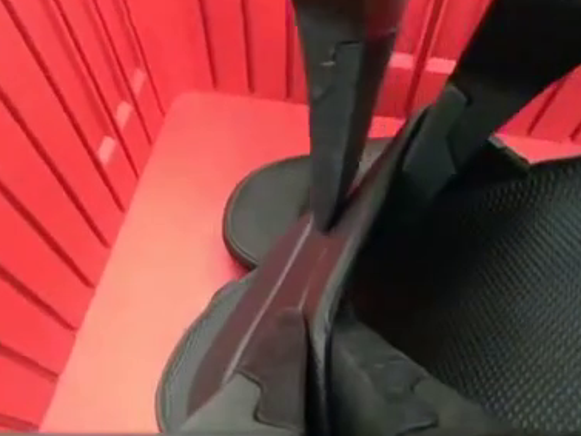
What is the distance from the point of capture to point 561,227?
0.132m

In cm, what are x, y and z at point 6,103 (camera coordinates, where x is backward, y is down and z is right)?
(-22.8, -5.3, -13.2)

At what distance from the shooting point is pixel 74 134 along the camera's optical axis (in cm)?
28.2

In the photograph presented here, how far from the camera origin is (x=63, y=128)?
0.889 ft

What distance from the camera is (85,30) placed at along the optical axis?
0.280 metres

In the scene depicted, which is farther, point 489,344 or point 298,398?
point 489,344

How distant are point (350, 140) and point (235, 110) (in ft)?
0.956

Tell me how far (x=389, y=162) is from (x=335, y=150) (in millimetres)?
18

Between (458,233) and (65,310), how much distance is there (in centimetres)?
24.4

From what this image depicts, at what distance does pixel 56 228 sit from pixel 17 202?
3.7 centimetres

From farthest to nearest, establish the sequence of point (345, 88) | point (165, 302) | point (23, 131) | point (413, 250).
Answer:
1. point (165, 302)
2. point (23, 131)
3. point (413, 250)
4. point (345, 88)

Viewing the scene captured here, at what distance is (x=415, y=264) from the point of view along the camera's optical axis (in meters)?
0.146

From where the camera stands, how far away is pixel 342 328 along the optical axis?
9.1 centimetres

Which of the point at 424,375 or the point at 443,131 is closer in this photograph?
the point at 424,375

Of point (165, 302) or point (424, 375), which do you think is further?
point (165, 302)

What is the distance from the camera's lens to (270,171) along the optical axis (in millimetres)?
341

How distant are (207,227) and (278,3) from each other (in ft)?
0.515

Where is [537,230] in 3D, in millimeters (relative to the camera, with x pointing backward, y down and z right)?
(-135, 3, 65)

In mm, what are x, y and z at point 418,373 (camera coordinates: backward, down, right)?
(-73, 23, 19)

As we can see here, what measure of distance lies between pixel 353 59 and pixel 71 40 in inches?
8.44

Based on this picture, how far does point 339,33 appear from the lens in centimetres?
10.8

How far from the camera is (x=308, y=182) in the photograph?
33.3 cm

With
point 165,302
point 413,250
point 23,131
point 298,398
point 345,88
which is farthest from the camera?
point 165,302
